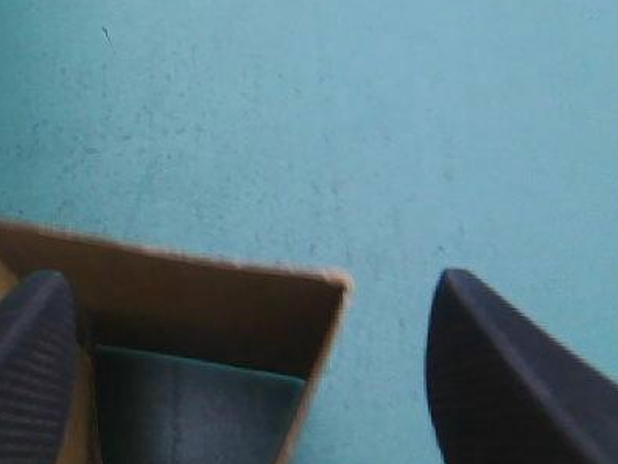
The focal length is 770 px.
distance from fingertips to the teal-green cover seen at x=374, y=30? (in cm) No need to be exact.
About 35 cm.

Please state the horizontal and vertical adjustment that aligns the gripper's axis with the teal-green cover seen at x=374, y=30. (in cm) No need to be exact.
Right: 8 cm, then down: 4 cm.

